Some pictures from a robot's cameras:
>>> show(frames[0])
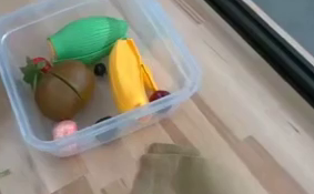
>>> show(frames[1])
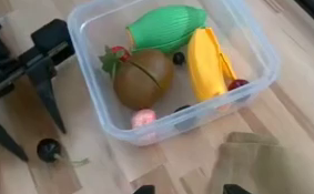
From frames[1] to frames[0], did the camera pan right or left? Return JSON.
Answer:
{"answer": "right"}
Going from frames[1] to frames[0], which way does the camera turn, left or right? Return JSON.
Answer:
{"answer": "right"}
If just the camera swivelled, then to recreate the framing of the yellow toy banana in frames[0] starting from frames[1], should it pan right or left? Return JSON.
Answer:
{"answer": "right"}
